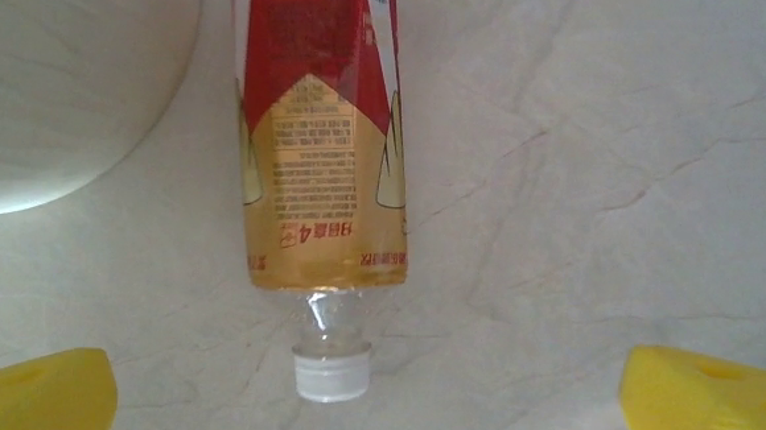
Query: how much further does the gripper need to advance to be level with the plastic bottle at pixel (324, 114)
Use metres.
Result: 0.110 metres
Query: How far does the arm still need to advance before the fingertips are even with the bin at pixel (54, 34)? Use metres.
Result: 0.095 metres
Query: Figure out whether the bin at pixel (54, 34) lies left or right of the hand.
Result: Left
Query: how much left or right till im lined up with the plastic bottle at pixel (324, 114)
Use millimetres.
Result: Left: 14 millimetres
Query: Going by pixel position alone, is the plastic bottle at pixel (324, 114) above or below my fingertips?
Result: Above
